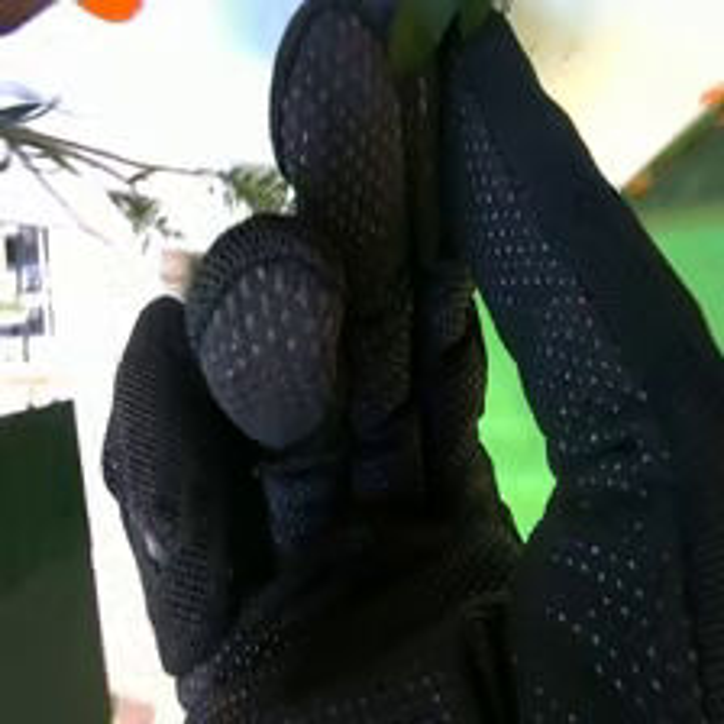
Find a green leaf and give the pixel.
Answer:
[421,30]

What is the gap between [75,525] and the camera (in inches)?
24.42
